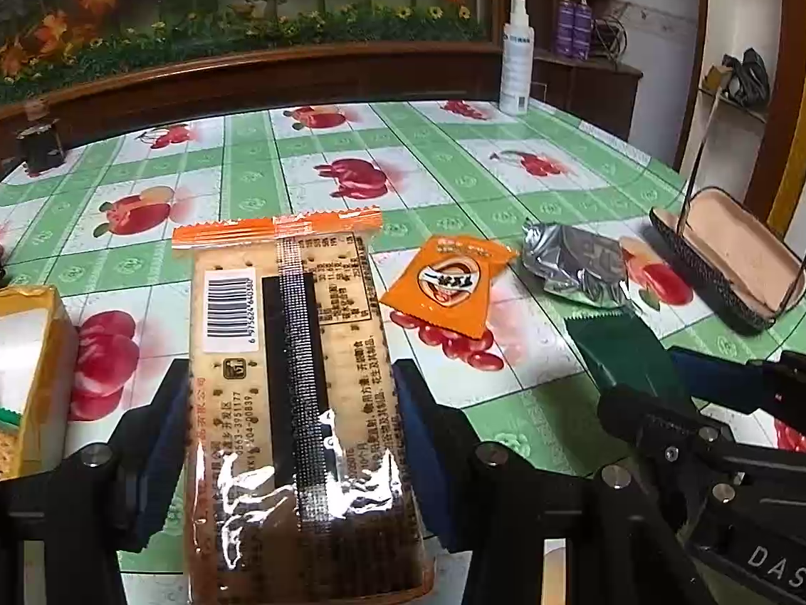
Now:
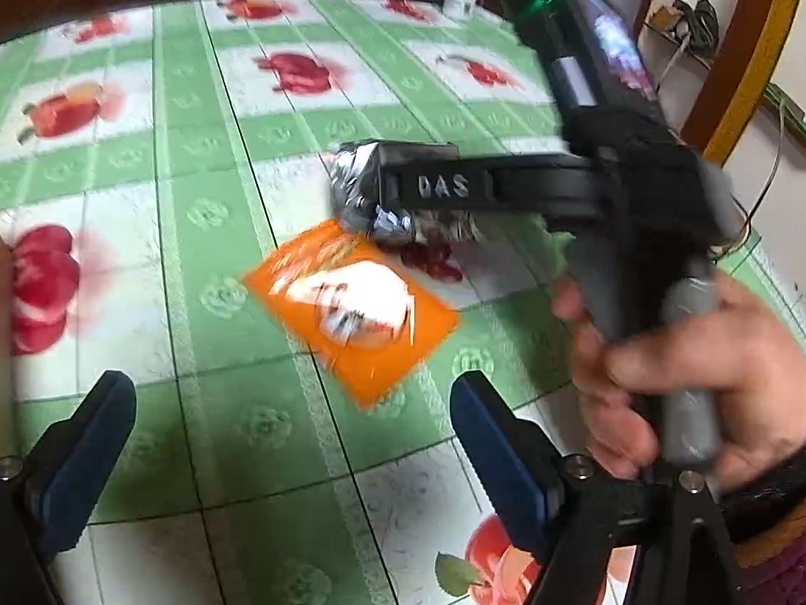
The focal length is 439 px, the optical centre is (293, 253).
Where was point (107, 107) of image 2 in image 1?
[176, 209]
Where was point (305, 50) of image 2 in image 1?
[365, 156]
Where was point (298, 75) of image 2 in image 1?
[357, 181]
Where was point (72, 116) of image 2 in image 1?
[145, 216]
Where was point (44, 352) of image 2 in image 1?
[97, 420]
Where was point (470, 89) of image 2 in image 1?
[523, 182]
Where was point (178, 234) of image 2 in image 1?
hidden
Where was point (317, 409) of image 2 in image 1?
hidden
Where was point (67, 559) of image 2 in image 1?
hidden
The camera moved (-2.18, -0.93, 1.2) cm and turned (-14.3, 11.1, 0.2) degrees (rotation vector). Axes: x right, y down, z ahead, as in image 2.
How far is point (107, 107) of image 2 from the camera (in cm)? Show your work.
In image 1: (176, 209)
Lens distortion: too large to triangulate
Depth ≈ 32.2 cm
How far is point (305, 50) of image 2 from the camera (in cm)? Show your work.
In image 1: (365, 156)
Lens distortion: too large to triangulate
Depth ≈ 40.4 cm
